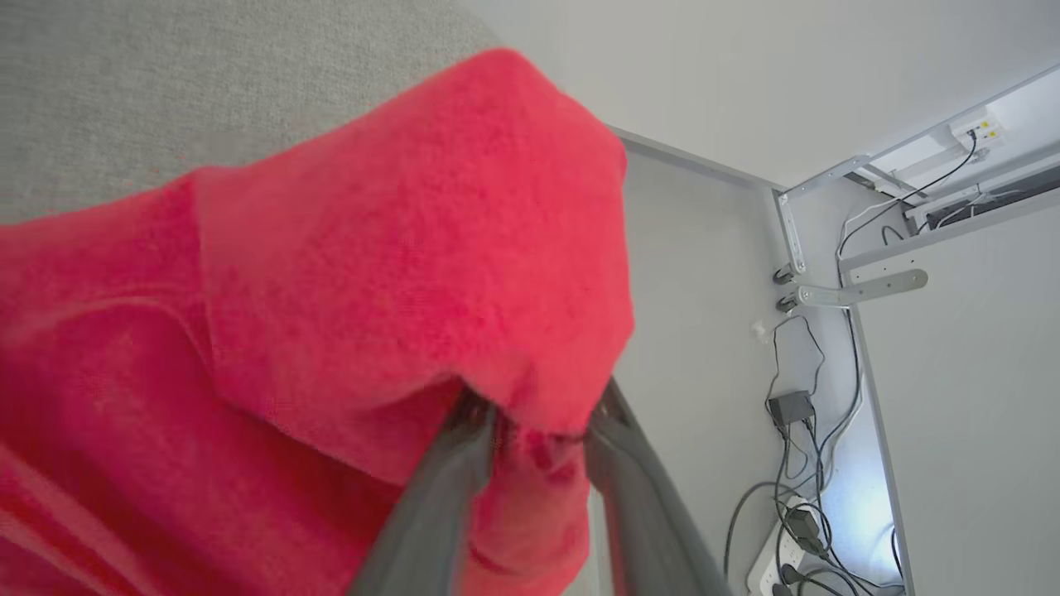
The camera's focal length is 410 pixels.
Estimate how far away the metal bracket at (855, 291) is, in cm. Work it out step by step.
True size ≈ 21.2 cm
Edge pixels: (778, 302), (925, 282)
Size in the image = sqrt((925 - 778)^2 + (302 - 282)^2) = 148 px
Distance from the camera = focal length * true size / size in the image = 410 * 21.2 / 148 = 58.7 cm
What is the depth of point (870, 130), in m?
0.59
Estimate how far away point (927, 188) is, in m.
0.81
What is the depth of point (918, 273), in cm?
59.7
